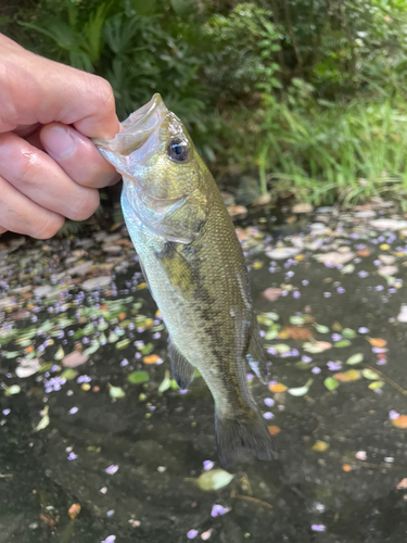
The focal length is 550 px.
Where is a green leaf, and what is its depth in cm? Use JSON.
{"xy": [214, 479], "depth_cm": 54.5}
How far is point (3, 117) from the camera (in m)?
0.414
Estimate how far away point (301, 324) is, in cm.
74.5
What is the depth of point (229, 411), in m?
0.478
